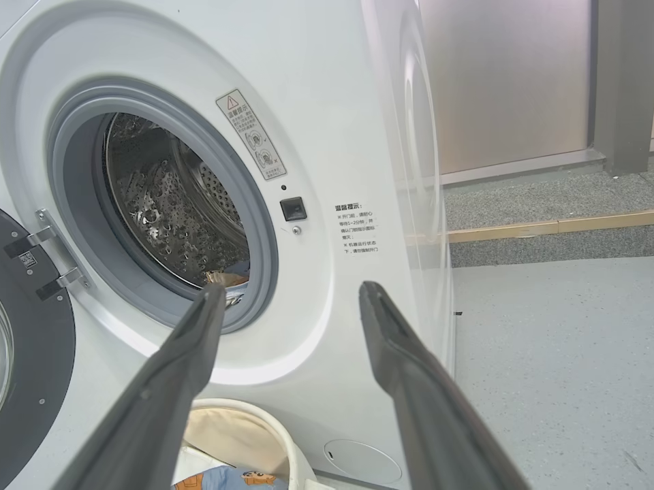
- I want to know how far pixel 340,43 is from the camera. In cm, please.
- 22.6 centimeters
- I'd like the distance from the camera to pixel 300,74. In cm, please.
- 24.3 centimeters
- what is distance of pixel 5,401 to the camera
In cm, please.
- 40.1 centimeters
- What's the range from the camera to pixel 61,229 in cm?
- 46.0 centimeters
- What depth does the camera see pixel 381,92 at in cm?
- 24.5 centimeters
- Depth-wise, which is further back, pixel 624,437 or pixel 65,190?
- pixel 624,437
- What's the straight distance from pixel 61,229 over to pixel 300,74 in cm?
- 44.7 centimeters
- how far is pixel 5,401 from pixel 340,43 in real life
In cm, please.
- 59.5 centimeters
